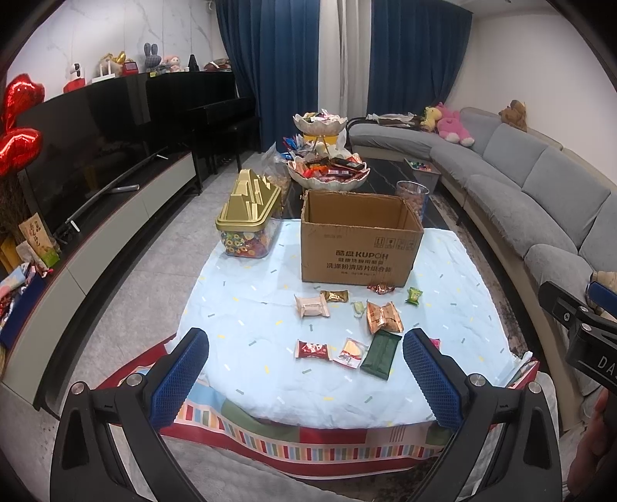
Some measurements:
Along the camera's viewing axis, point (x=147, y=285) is 106.4cm out.
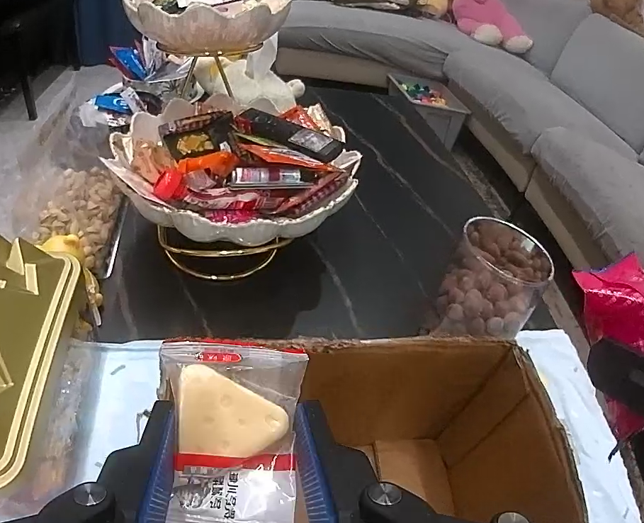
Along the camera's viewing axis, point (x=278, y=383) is 12.0cm out.
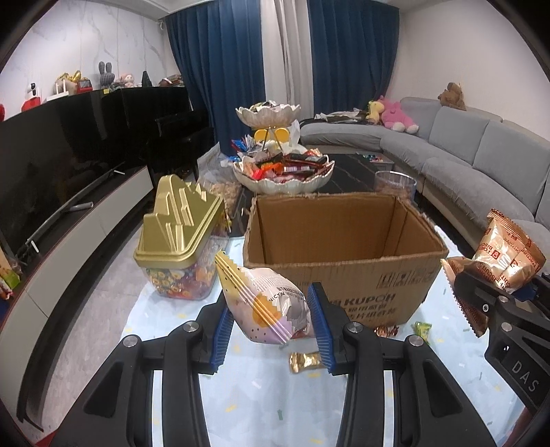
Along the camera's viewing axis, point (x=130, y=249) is 117.2cm out.
